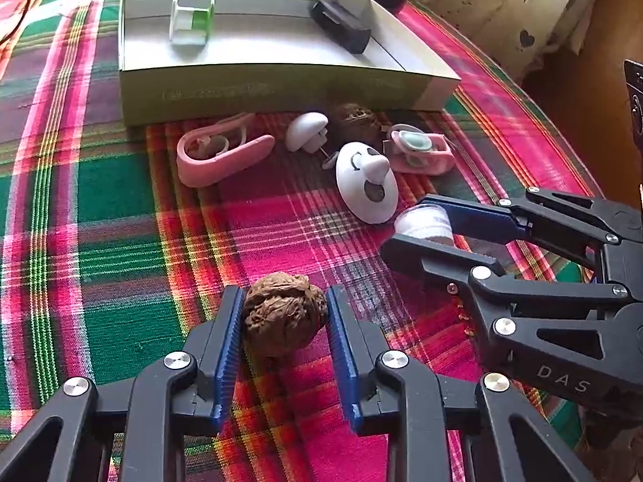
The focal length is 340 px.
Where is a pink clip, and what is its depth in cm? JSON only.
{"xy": [207, 155], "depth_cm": 15.4}
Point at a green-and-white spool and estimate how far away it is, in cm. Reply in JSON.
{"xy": [189, 24], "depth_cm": 20.9}
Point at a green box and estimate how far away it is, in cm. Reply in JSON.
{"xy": [266, 66], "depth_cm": 16.3}
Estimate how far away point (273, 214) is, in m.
0.156
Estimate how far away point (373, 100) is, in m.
0.215
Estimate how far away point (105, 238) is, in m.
0.129
